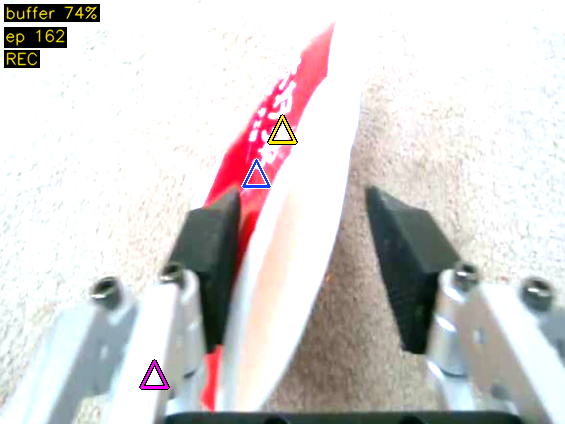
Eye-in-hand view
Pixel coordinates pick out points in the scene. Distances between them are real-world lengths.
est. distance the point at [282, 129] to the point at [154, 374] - 3.7 inches
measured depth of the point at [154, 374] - 2.4 inches
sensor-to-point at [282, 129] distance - 5.4 inches
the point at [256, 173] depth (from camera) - 5.2 inches
